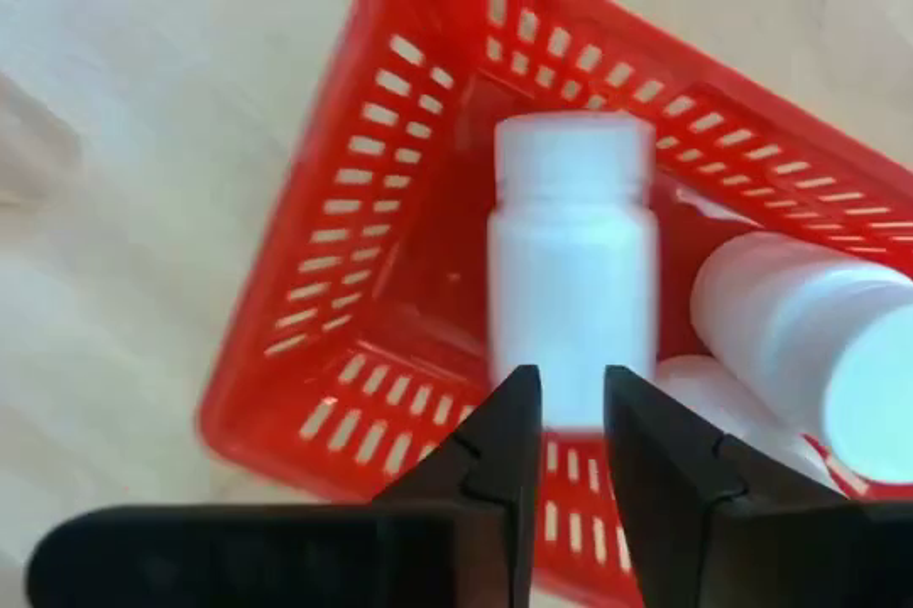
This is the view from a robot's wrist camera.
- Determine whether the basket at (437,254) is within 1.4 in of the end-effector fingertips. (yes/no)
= no
